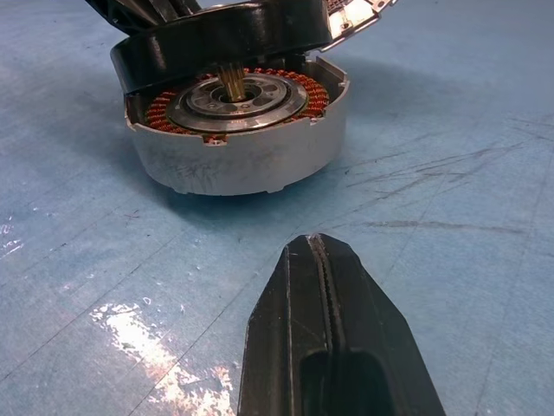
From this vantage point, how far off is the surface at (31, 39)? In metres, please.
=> around 0.300m
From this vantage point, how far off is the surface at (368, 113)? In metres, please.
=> around 0.191m
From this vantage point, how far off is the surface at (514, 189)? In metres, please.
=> around 0.144m
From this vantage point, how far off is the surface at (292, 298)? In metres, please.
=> around 0.069m
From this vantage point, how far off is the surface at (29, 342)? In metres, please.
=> around 0.106m
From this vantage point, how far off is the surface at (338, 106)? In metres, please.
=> around 0.128m
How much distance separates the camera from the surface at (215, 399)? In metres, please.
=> around 0.093m
